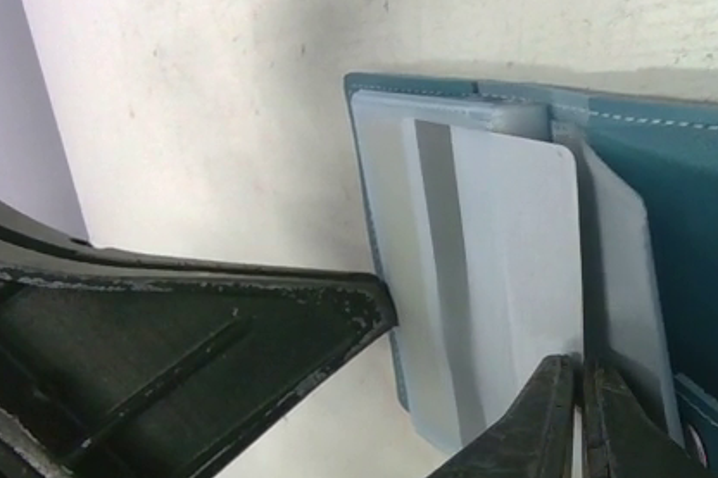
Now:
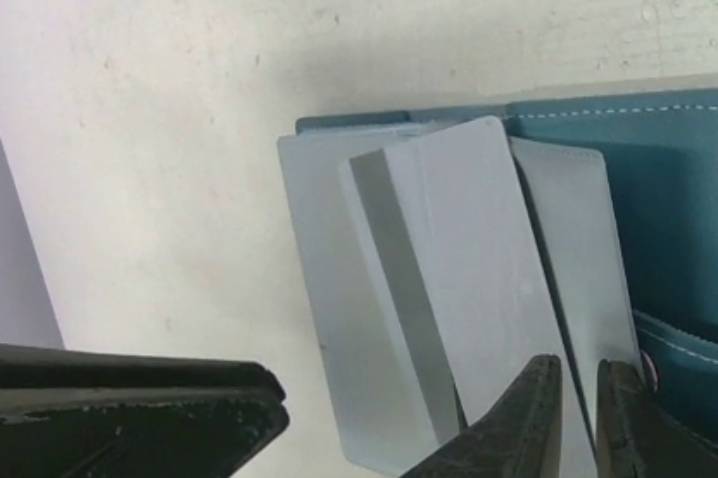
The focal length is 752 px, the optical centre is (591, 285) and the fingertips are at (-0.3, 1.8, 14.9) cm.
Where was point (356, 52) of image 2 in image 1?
[406, 42]
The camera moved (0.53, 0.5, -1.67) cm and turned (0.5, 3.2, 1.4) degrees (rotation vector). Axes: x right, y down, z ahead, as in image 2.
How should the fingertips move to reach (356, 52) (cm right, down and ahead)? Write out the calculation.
Match in image 1: (406, 42)
Lens distortion: small
With the camera's turn undone = (406, 42) rotated by (-0.5, -3.2, -1.4) degrees = (355, 51)
Parallax in x = 355 - 356 = -1 px, too small to triangulate
Depth by eye ≈ 20.3 cm
Right of the camera = (x - centre x) · depth / focal length = (356 - 591) · 20.3 / 752 = -6.3 cm
Down from the camera = (y - centre y) · depth / focal length = (52 - 285) · 20.3 / 752 = -6.3 cm
Offset = (right, down, depth) - fingertips = (-6.3, -6.3, 20.3) - (-0.3, 1.8, 14.9) = (-6.0, -8.1, 5.4) cm
Would the fingertips close on that exact spot? no
